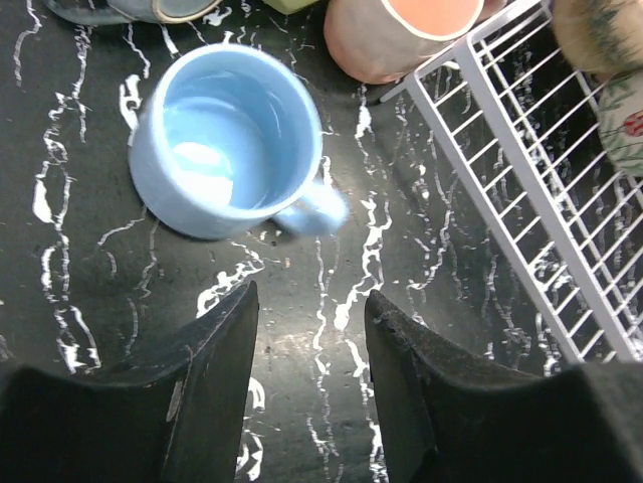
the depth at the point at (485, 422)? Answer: 0.049 m.
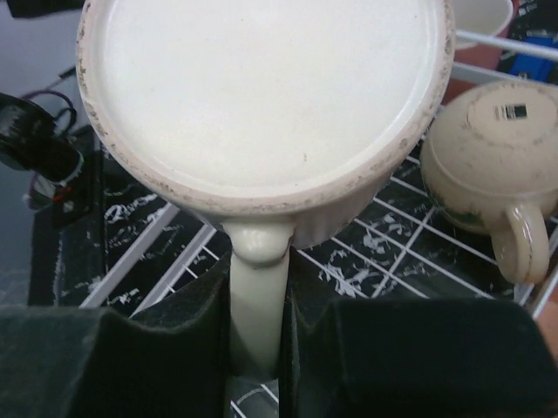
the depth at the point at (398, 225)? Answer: 0.337 m.
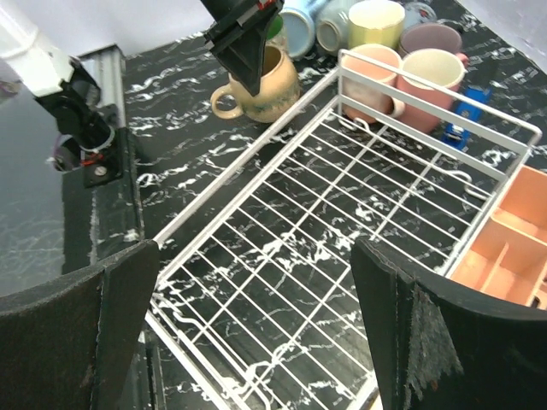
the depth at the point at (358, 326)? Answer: 0.399 m.
